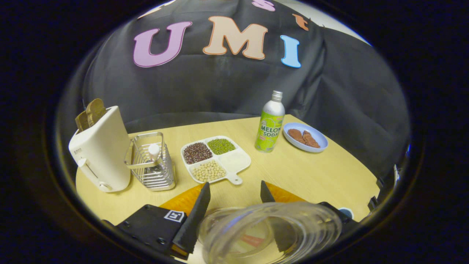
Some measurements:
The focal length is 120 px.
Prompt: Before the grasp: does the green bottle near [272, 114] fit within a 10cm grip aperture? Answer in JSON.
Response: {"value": true}

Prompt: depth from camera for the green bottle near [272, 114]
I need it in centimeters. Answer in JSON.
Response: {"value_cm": 26.8}

